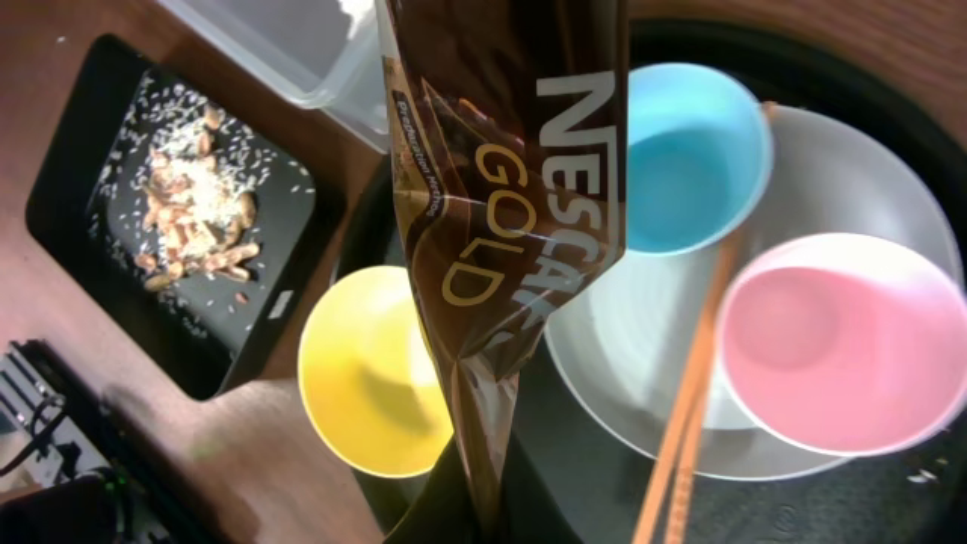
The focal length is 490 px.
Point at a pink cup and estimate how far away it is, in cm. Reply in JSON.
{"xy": [874, 361], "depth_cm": 17.3}
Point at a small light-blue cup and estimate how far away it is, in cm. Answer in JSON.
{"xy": [700, 135], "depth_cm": 22.5}
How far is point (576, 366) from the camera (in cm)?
27.5
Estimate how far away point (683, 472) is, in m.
0.238
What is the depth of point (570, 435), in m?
0.287
